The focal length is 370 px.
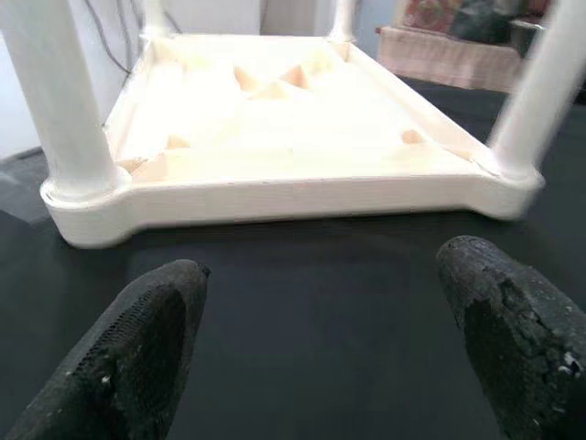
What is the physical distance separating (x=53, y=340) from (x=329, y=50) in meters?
0.486

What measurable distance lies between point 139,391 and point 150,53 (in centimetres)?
49.6

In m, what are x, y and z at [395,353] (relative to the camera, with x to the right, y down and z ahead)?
(0.052, 0.069, 0.187)

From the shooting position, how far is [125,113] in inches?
13.13

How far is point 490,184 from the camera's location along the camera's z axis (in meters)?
0.278

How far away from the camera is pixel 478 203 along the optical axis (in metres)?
0.291

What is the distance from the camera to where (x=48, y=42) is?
0.592ft

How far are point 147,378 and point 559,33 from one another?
0.282 metres

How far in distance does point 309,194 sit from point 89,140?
0.141 m

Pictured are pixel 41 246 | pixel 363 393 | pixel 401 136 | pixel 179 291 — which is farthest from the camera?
pixel 401 136

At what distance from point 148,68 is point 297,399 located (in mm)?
425

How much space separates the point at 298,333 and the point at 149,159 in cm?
16.0

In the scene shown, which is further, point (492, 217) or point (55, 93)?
point (492, 217)

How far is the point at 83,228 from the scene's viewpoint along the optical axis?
0.754 feet

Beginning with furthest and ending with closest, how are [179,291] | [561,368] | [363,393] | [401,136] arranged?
1. [401,136]
2. [363,393]
3. [179,291]
4. [561,368]

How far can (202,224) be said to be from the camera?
0.259 meters

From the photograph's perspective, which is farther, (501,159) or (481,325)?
(501,159)

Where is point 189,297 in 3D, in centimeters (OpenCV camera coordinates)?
(-2.4, 1.9, 8.6)

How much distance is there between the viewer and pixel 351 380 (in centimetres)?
17.3

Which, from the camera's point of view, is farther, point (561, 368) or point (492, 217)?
point (492, 217)

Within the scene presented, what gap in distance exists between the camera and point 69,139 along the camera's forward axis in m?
0.210

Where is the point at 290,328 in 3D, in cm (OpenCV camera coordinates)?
(-0.1, 6.0, 19.7)

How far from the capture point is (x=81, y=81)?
7.89 inches
